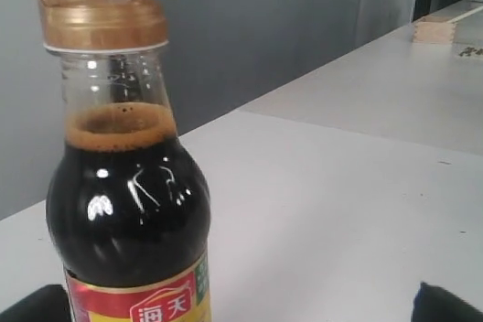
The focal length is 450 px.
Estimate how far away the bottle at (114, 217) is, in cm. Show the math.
True size ~ 6.5 cm
Endpoints: (46, 220), (209, 213)
Size in pixels = sqrt((209 - 46)**2 + (220 - 213)**2) = 163 px
Distance from the camera = focal length * true size / size in pixels = 450 * 6.5 / 163 = 17.9 cm
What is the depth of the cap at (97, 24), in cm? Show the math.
True size ~ 3.9 cm
Endpoints: (42, 24), (166, 24)
Size in pixels = 166 - 42 = 124 px
Distance from the camera = focal length * true size / size in pixels = 450 * 3.9 / 124 = 14.2 cm
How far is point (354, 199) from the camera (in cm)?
49.7
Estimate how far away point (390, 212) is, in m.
0.47
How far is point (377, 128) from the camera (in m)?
0.71
